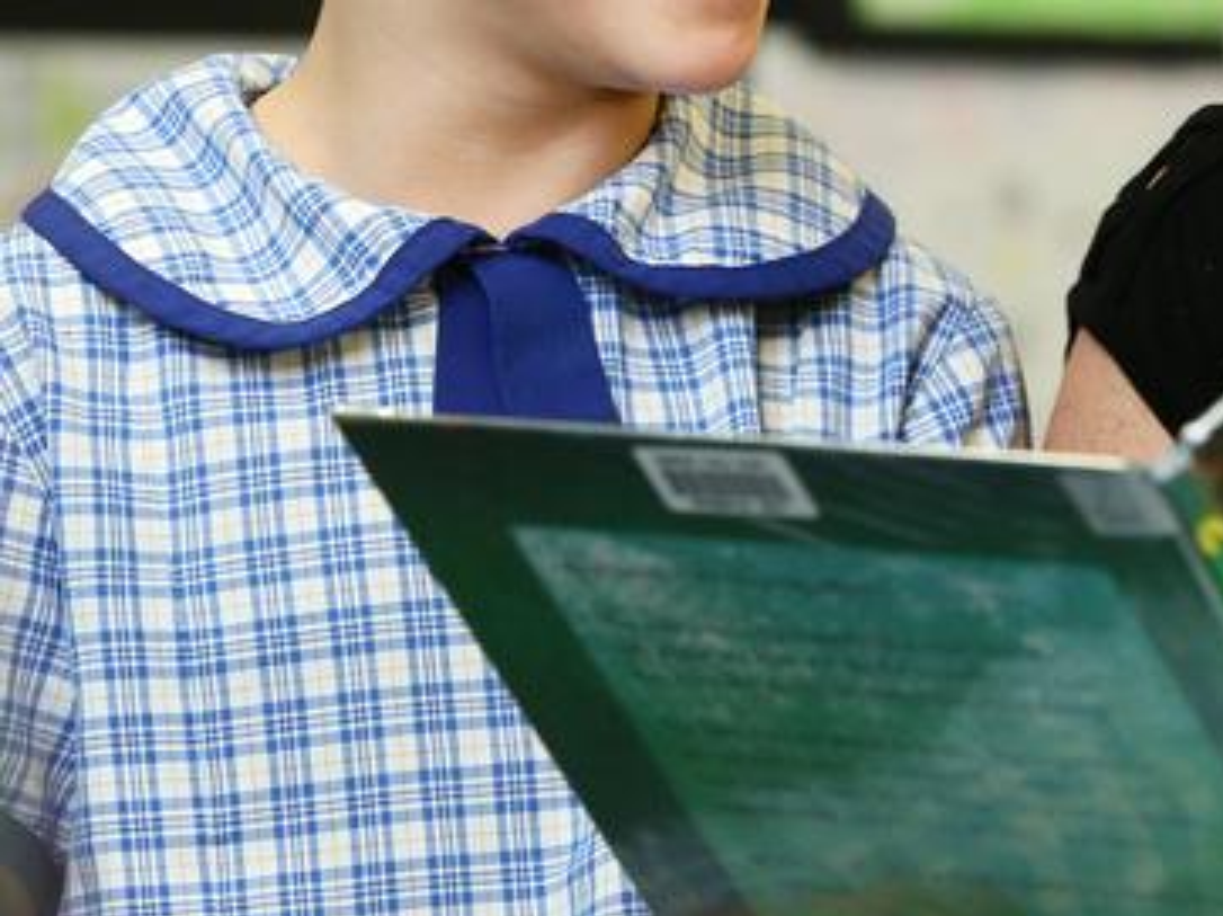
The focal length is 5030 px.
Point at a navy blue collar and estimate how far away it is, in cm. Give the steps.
Position in the image: (356, 255)
Edge pixels: (25, 214), (890, 214)
Size in the image = 890 - 25 = 865 px
True size ≈ 25.0 cm
Distance from the camera = focal length * true size / size in the image = 5030 * 25.0 / 865 = 145.4 cm
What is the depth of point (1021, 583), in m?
1.08
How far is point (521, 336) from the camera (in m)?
1.43
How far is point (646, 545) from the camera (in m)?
1.12
